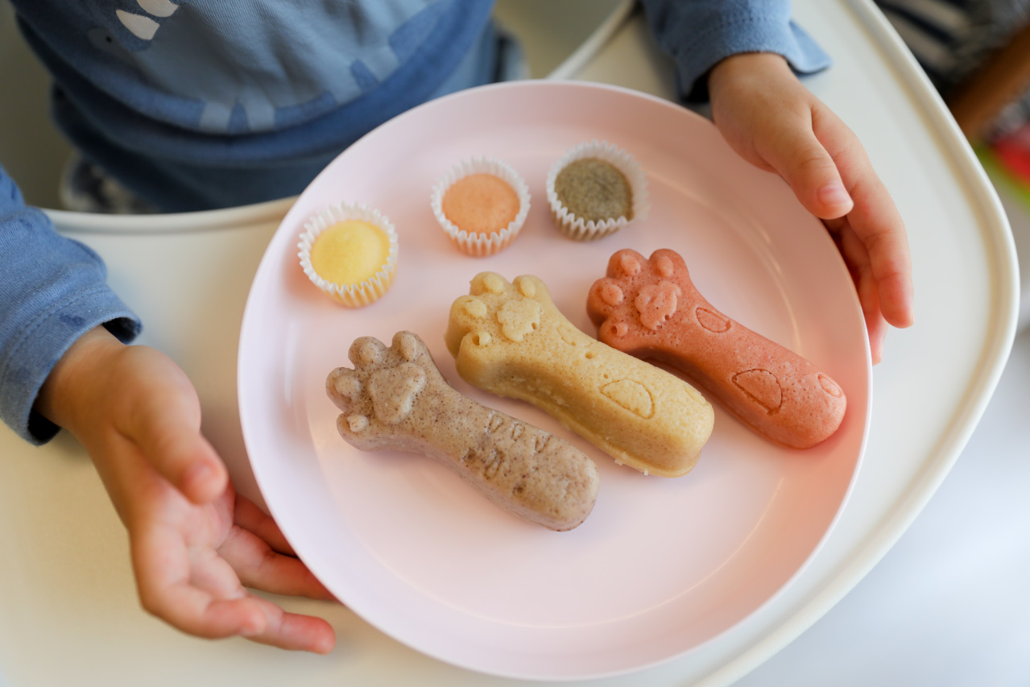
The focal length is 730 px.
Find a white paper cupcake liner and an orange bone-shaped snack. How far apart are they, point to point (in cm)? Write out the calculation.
White paper cupcake liner: at (366, 285), depth ≈ 23.0 cm
Orange bone-shaped snack: at (713, 349), depth ≈ 22.3 cm
Offset across the image ≈ 11.0 cm
Depth offset = 23.0 - 22.3 = 0.7 cm
Distance = sqrt(offset across the image^2 + depth offset^2) = sqrt(11.0^2 + 0.7^2) = 11.0 cm
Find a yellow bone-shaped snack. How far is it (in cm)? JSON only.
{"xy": [576, 377], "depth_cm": 21.8}
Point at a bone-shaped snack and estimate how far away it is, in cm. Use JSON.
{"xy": [460, 432], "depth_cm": 21.2}
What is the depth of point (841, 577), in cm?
20.7
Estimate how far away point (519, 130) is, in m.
0.26
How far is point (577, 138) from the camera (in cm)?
26.0
